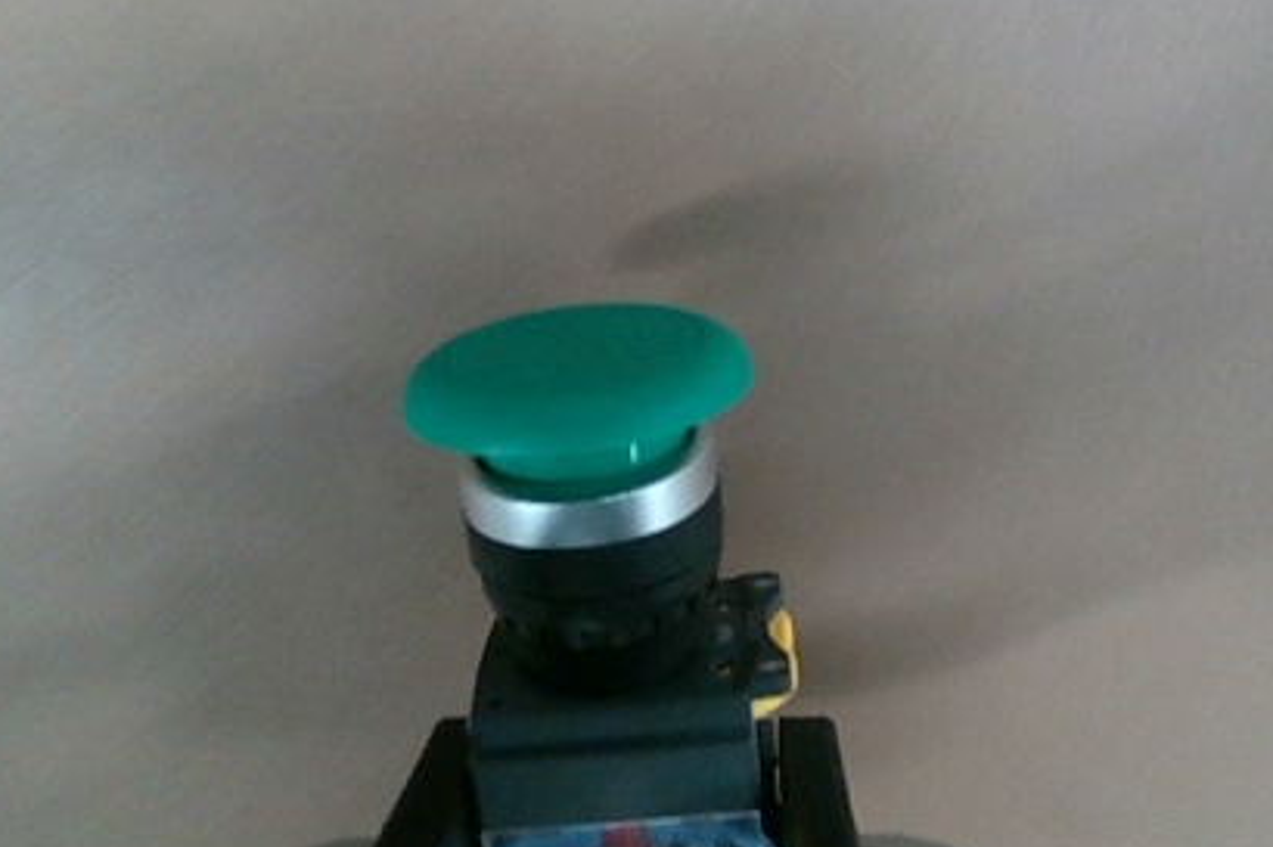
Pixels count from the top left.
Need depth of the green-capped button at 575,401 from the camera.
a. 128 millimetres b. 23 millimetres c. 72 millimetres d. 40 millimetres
a
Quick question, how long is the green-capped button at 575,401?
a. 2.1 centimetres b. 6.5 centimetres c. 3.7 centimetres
c
